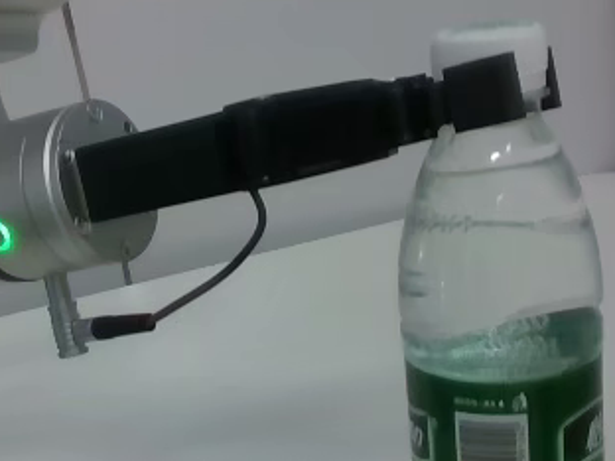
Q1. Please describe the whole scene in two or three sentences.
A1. A silver robot arm with a black gripper is holding a clear plastic bottle near its white cap. The bottle has a green label with a barcode and some clear liquid inside. Behind them are a plain white surface and a pale grey background.

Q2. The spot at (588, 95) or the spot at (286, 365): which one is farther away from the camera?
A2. The spot at (588, 95).

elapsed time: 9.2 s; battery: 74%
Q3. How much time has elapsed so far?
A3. 9.2 seconds have elapsed.

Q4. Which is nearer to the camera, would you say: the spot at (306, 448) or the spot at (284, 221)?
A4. The spot at (306, 448).

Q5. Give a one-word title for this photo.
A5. Grasping

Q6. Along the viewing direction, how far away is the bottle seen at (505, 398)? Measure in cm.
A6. About 35.5cm.

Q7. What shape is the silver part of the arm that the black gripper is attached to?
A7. Roughly cylindrical

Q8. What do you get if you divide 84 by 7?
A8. Dividing 84 by 7 gives 12.

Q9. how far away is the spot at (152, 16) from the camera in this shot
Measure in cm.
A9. About 74.1cm.

